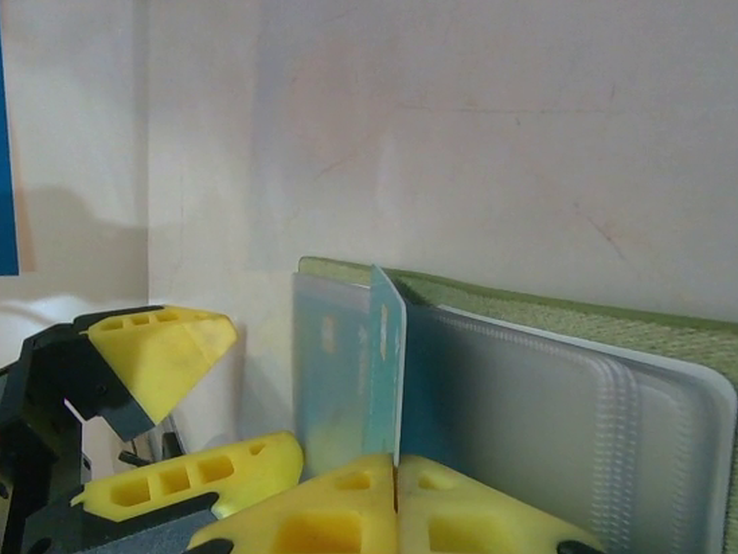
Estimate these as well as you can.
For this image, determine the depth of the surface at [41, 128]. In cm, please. 56.1 cm
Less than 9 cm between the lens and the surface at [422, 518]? yep
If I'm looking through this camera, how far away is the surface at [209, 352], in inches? 10.2 in
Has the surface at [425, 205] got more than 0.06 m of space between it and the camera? yep
